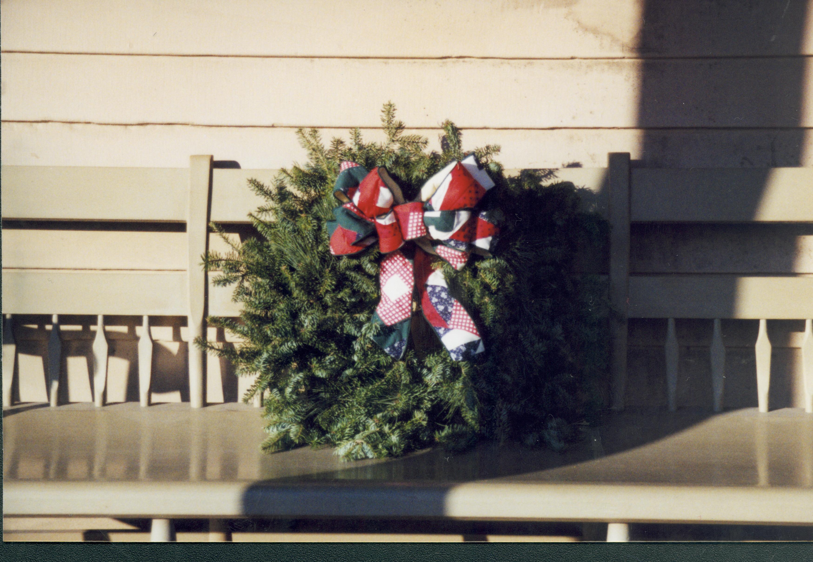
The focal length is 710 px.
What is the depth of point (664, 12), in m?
1.346
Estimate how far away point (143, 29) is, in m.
1.346
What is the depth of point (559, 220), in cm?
121.5
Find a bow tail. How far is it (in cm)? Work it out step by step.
Location: (445, 311)
Endpoints: (415, 250), (471, 358)
Span in pixels = √((471 - 415)² + (358 - 250)²) = 122 px
Actual span ≈ 18.9 cm
Depth = focal length × actual span / span in pixels = 710 × 18.9 / 122 = 110.0 cm
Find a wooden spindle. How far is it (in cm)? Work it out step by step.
Location: (671, 364)
Endpoints: (671, 318), (672, 411)
Span in pixels = √((672 - 671)² + (411 - 318)²) = 93 px
Actual span ≈ 17.4 cm
Depth = focal length × actual span / span in pixels = 710 × 17.4 / 93 = 132.8 cm
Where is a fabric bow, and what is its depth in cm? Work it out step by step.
Location: (428, 232)
Endpoints: (383, 168), (454, 359)
Span in pixels = √((454 - 383)² + (359 - 168)²) = 204 px
Actual span ≈ 31.5 cm
Depth = focal length × actual span / span in pixels = 710 × 31.5 / 204 = 109.6 cm
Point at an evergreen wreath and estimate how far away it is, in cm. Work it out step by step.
Location: (421, 383)
Endpoints: (216, 282), (606, 331)
Span in pixels = √((606 - 216)² + (331 - 282)²) = 393 px
Actual span ≈ 63.2 cm
Depth = focal length × actual span / span in pixels = 710 × 63.2 / 393 = 114.2 cm
